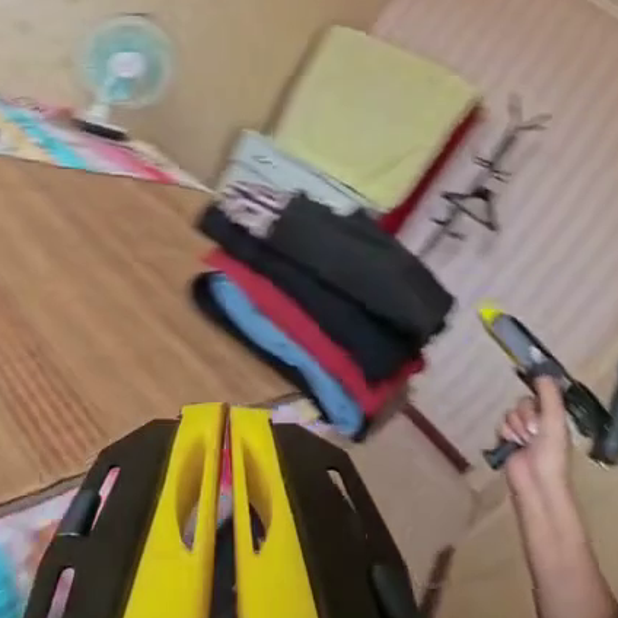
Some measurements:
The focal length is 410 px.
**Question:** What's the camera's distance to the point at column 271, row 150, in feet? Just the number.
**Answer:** 9.6

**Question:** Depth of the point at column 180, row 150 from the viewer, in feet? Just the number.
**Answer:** 8.7

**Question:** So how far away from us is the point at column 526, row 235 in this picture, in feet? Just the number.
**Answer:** 9.2

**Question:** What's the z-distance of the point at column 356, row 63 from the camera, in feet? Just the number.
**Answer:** 9.2

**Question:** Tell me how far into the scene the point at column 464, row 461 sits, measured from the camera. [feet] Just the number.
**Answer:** 9.6

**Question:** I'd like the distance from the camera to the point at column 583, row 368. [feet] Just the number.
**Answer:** 8.9

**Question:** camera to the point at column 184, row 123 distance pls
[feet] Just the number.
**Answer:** 8.3

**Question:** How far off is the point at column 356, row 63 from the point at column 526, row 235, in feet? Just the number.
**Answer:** 5.5

